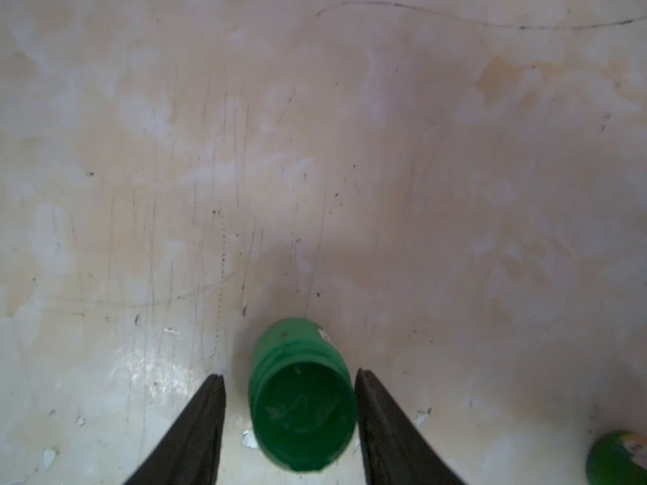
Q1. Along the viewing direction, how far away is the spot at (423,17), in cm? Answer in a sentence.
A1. The distance between the lens and the spot at (423,17) is 11.5 centimeters.

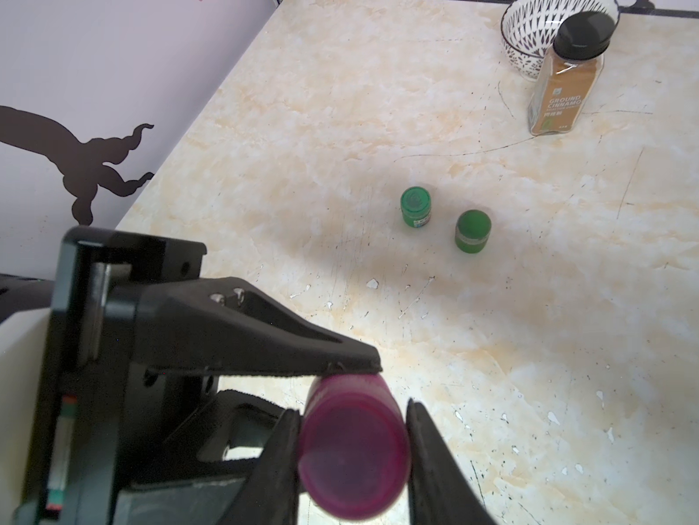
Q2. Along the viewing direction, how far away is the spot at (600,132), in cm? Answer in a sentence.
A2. The distance between the lens and the spot at (600,132) is 33.2 centimeters.

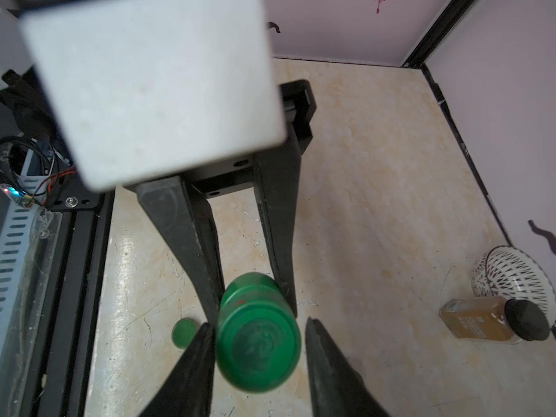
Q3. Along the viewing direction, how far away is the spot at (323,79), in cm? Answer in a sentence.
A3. The distance between the lens and the spot at (323,79) is 54.8 centimeters.

